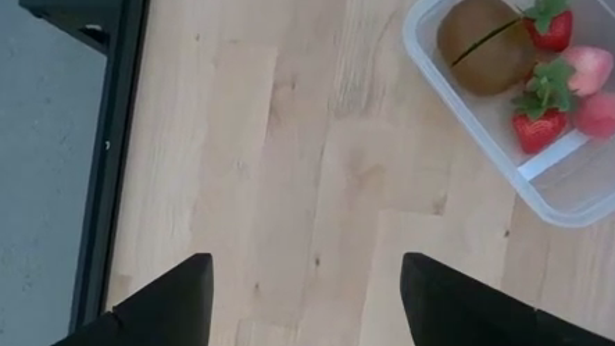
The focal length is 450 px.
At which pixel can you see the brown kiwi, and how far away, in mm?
[482,45], 295 mm

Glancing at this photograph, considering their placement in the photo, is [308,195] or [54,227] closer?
[308,195]

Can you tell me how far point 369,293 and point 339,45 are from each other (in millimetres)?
189

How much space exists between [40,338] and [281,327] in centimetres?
119.6

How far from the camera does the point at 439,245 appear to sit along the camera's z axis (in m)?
0.334

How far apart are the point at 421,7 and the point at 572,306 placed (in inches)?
9.06

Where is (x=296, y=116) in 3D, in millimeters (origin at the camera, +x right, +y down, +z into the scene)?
(-9, -43, 350)

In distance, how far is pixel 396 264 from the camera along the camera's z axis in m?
0.336

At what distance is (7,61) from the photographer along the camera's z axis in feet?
4.113

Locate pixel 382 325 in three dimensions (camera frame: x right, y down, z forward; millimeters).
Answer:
(55, 114, 334)

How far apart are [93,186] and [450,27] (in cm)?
28.3

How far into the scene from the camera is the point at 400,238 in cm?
33.7

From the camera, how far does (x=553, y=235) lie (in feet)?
1.082

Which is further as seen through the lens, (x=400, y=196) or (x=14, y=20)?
(x=14, y=20)

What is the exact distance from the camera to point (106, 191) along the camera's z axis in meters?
0.345

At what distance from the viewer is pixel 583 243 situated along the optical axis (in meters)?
0.327

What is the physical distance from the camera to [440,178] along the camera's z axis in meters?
0.338

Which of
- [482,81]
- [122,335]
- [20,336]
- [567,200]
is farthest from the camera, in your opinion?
[20,336]
